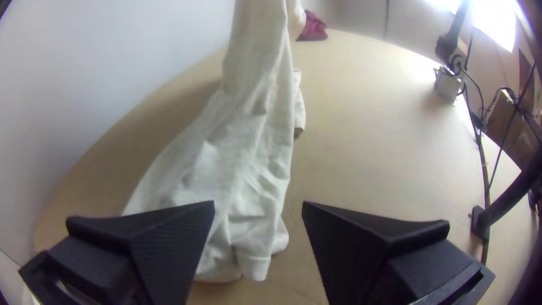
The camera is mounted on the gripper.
<question>Depth of the t-shirt located at (236, 186) from the viewer?
1: 177 mm
2: 1321 mm
3: 345 mm
4: 675 mm</question>
<answer>1: 177 mm</answer>
<question>Depth of the point at (118, 53) from the viewer?
1: 406 mm
2: 1007 mm
3: 258 mm
4: 640 mm</question>
<answer>1: 406 mm</answer>
<question>Depth of the point at (196, 154) from the viewer?
1: 382 mm
2: 189 mm
3: 1567 mm
4: 774 mm</question>
<answer>2: 189 mm</answer>
<question>Depth of the point at (305, 204) from the viewer?
1: 100 mm
2: 179 mm</question>
<answer>1: 100 mm</answer>
<question>Depth of the point at (323, 245) from the viewer?
1: 135 mm
2: 26 mm
3: 46 mm
4: 78 mm</question>
<answer>4: 78 mm</answer>
<question>Depth of the point at (196, 238) from the viewer?
1: 82 mm
2: 134 mm</question>
<answer>1: 82 mm</answer>
